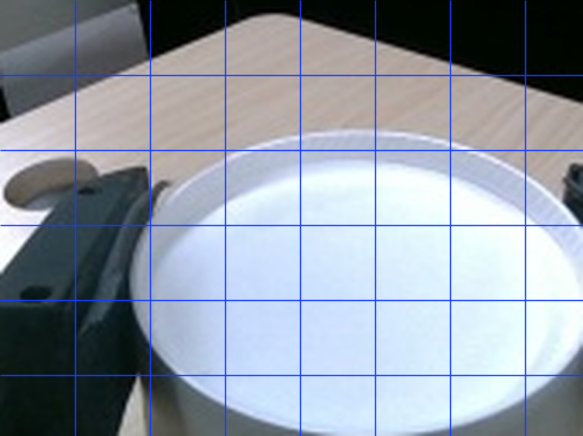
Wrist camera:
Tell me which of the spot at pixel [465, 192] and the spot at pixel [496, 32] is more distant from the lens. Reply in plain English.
The more distant is the spot at pixel [496, 32].

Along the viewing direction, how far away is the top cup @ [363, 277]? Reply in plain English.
That's 3.6 inches.

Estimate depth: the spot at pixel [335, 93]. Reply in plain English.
The spot at pixel [335, 93] sits about 18.1 inches away.

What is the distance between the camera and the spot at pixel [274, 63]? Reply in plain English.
It's about 19.6 inches away.

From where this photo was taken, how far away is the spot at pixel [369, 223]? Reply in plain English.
Around 3.9 inches.

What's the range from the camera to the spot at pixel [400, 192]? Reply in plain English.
The spot at pixel [400, 192] sits about 4.2 inches away.

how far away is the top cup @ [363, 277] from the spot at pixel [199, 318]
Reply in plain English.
It comes to 0.8 inches.

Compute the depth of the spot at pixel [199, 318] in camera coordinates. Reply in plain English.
About 3.4 inches.

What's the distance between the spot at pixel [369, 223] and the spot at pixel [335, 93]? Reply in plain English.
Approximately 14.6 inches.

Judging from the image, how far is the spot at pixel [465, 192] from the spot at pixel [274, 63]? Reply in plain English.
Roughly 16.1 inches in a straight line.

